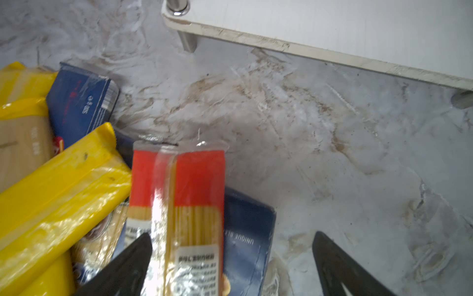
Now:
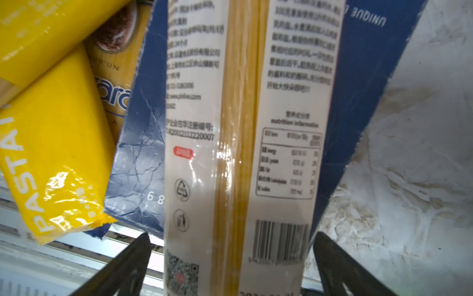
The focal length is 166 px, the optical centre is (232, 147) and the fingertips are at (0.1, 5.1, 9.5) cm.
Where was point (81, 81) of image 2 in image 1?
[60, 278]
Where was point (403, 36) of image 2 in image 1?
[265, 249]
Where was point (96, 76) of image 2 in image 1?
[74, 261]
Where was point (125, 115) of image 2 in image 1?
out of view
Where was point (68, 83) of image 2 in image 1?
[50, 281]
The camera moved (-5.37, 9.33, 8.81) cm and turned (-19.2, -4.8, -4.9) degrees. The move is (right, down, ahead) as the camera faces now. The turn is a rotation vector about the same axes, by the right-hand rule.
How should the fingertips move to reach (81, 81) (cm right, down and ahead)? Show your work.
Match in image 1: (60, 278)
Lens distortion: small, but non-square pixels can throw off triangulation
Depth by eye ≈ 12.9 cm
Right of the camera ≈ -11.8 cm
Down from the camera ≈ -4.7 cm
Offset = (right, down, depth) - fingertips = (-11.8, -4.7, 12.9) - (0.1, 5.1, 9.5) = (-11.9, -9.8, 3.4) cm
If I closed now, would that point be between the fingertips? no
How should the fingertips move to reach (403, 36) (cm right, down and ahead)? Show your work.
Match in image 1: (265, 249)
Lens distortion: small, but non-square pixels can throw off triangulation
Depth by eye ≈ 9.1 cm
Right of the camera ≈ 9.3 cm
Down from the camera ≈ -5.7 cm
Offset = (right, down, depth) - fingertips = (9.3, -5.7, 9.1) - (0.1, 5.1, 9.5) = (9.2, -10.8, -0.4) cm
If I closed now, would that point be between the fingertips? no
